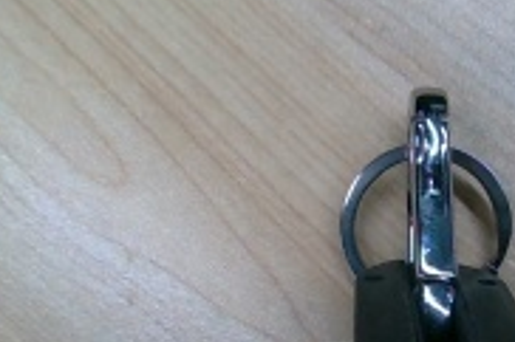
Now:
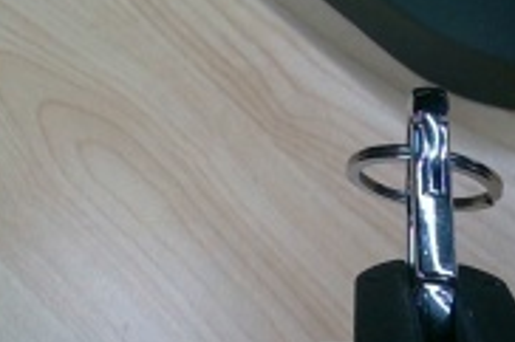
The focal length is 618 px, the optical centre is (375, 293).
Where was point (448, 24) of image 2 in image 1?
out of view
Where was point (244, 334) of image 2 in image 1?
[46, 145]
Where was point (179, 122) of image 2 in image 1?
out of view
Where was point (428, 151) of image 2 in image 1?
moved
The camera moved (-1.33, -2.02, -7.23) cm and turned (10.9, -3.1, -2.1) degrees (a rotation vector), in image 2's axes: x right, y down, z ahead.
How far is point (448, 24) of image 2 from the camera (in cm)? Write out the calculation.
Match in image 1: out of view, so can't triangulate
Depth: about 20.0 cm
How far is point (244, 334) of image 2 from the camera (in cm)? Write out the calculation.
Match in image 1: (46, 145)
Lens distortion: small
With the camera's turn undone = (46, 145) rotated by (-10.9, 3.1, 2.1) degrees = (99, 257)
Parallax in x = 99 - 244 = -145 px
Pixels from centre = 99 - 375 = -276 px
Depth = (focal length * move right - pixels from centre * move ahead) / parallax = (618 * (-1.33) - (-276) * (-7.23)) / (-145) = (-821.94 - 1995.48) / (-145) = -2817.42 / (-145) = 19.4 cm
